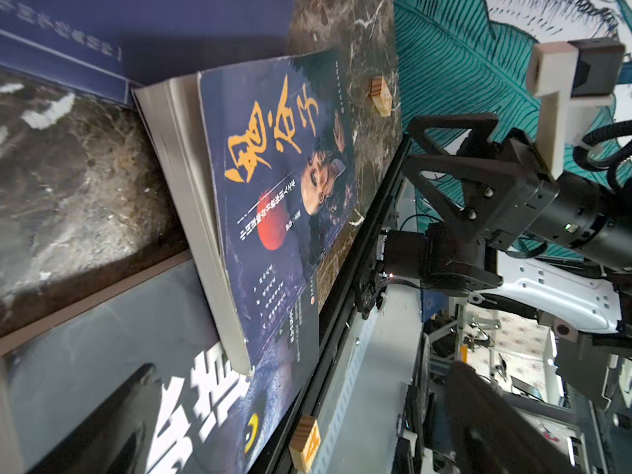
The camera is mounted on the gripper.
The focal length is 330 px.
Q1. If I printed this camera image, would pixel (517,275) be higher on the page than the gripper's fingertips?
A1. yes

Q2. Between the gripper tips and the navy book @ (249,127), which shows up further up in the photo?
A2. the navy book @ (249,127)

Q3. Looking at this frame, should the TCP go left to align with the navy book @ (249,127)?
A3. yes

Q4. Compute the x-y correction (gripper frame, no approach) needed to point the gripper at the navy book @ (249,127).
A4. 24 millimetres left, 40 millimetres up

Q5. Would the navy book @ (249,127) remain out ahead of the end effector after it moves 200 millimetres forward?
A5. no

